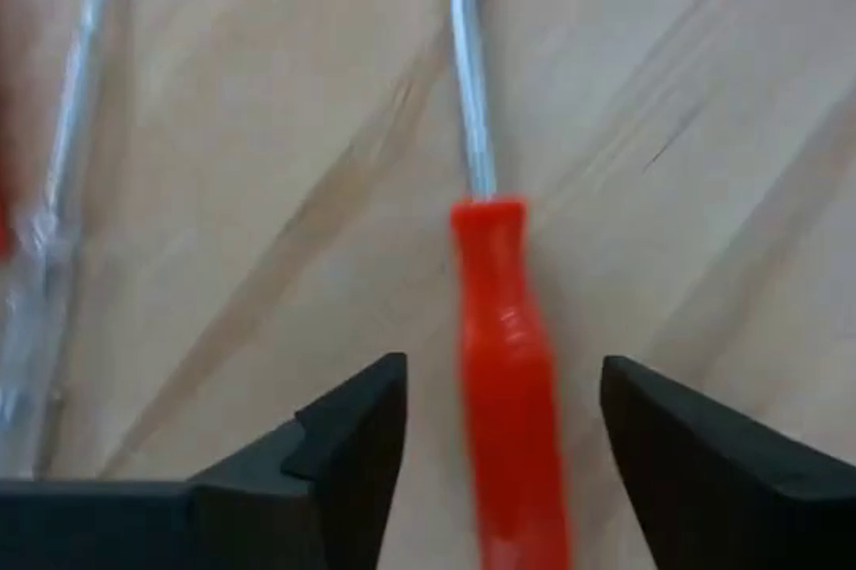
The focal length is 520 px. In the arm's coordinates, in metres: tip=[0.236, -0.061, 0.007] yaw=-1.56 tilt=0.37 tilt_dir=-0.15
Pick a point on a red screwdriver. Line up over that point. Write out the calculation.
Red screwdriver: pixel (501, 380)
Where the gripper would land: (501, 378)
Error right in the image ≈ 0.001 m
Error up in the image ≈ 0.000 m
Image right, in the arm's axes = (cos(yaw), sin(yaw)) = (cos(-1.56), sin(-1.56)) = (0.011, -1.000)
Image up, in the arm's axes = (-sin(yaw), cos(yaw)) = (1.000, 0.011)
Move = error right · image right + error up · image up = 0.001 · (0.011, -1.000) + 0.000 · (1.000, 0.011) = (0.000, -0.001) m
New position = tip + move = (0.236, -0.061) + (0.000, -0.001) = (0.236, -0.062) m
Distance to move = √(0.000² + (-0.001)²) = 0.001 m
Lined up already (within 0.02 m)? 0.001 < 0.02, so yes
